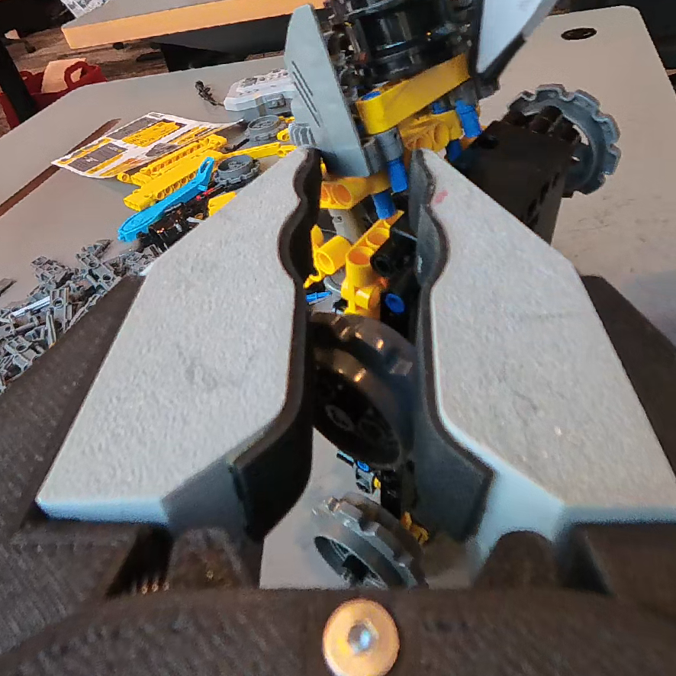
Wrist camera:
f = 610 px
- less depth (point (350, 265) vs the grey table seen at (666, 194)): point (350, 265)
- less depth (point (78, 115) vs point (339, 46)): point (339, 46)
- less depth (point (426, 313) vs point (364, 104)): point (426, 313)
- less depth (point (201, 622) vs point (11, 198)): point (201, 622)
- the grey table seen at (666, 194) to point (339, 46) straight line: 30.4 centimetres
